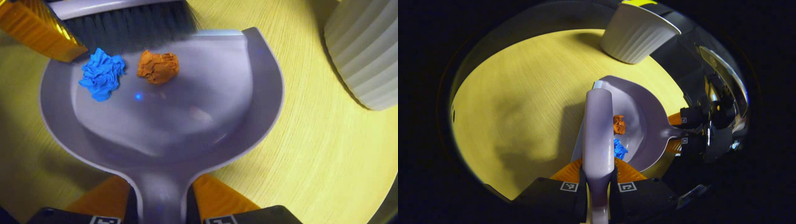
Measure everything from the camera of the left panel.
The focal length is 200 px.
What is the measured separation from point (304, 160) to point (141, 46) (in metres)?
0.234

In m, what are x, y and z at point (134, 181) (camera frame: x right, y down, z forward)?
(-0.039, 0.052, 0.114)

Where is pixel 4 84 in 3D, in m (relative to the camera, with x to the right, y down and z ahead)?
(-0.279, -0.031, 0.169)

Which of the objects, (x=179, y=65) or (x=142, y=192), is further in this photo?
(x=179, y=65)

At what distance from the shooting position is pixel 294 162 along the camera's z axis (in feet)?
0.643

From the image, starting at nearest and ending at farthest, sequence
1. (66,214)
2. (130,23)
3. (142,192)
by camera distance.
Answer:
(66,214), (142,192), (130,23)

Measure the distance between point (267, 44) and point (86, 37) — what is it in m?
0.173

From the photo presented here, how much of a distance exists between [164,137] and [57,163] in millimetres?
128

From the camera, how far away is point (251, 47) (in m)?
0.186

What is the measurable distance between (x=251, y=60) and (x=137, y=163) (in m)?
0.155

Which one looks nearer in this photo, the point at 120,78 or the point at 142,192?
the point at 142,192

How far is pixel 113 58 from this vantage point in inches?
6.59

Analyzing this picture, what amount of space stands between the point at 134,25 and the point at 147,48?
31 millimetres

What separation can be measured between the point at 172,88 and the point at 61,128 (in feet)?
0.359

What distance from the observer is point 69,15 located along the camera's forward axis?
119 millimetres

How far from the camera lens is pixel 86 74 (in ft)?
0.522

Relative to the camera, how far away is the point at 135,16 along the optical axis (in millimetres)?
155

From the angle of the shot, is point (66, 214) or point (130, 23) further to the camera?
point (130, 23)

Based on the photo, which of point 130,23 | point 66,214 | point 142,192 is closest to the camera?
point 66,214

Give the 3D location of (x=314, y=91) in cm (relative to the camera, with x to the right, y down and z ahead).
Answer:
(15.6, -2.3, 22.3)

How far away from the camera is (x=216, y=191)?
111 millimetres

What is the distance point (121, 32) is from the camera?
15.9 centimetres

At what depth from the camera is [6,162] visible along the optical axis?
0.489 ft
